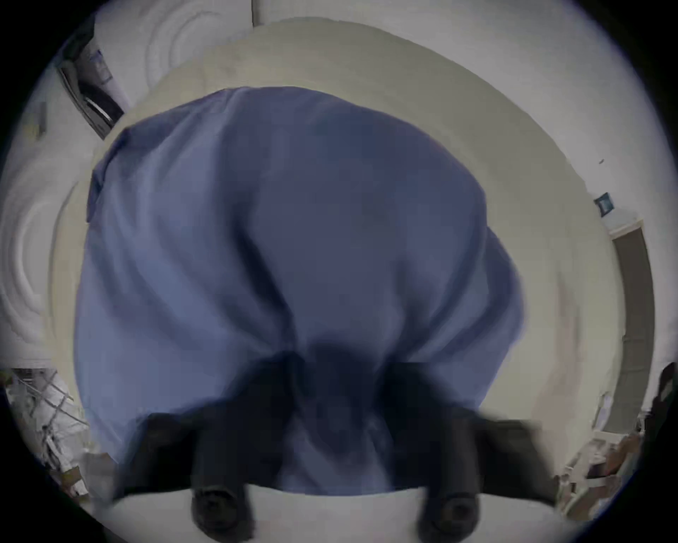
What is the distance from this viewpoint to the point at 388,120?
13.4 cm

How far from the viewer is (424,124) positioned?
0.505 ft

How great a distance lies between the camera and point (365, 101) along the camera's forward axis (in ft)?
0.455

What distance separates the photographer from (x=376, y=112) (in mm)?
133

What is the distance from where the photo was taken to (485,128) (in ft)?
0.603

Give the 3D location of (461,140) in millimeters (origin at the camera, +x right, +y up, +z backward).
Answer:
(133, 144, -161)

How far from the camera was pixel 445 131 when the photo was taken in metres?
0.159

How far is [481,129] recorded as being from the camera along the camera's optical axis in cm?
18.0

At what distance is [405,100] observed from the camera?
0.157 meters

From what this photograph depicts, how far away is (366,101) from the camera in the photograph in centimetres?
13.9
